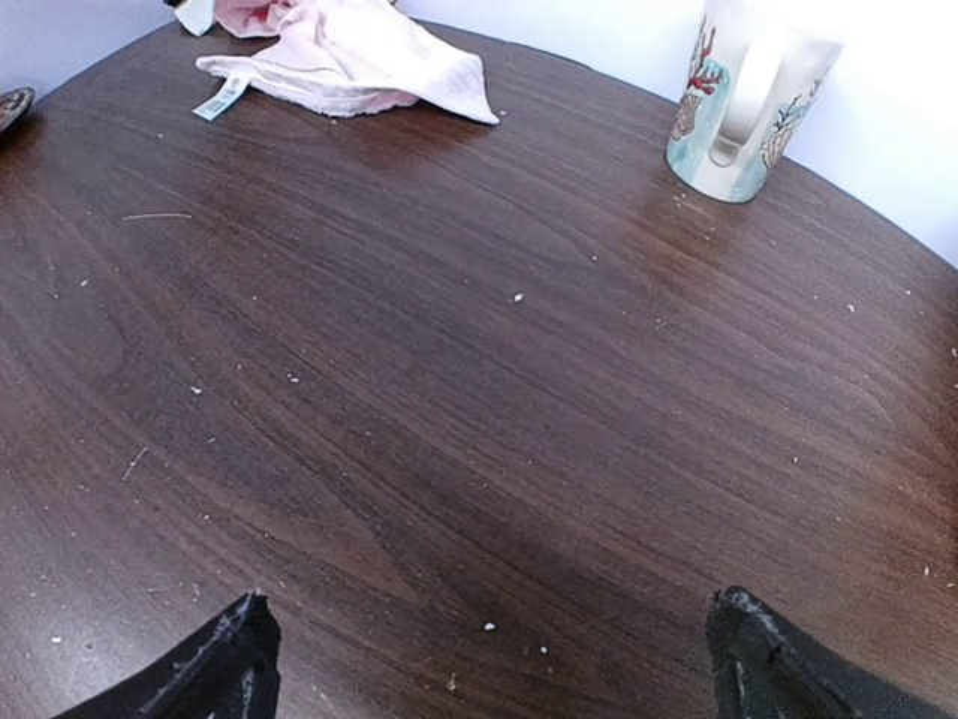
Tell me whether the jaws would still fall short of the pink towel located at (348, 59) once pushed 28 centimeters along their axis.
yes
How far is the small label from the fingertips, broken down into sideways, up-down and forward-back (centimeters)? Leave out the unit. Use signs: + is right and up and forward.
-21.0, 15.3, 33.8
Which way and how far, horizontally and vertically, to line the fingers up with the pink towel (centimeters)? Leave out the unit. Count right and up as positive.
-11.8, 16.7
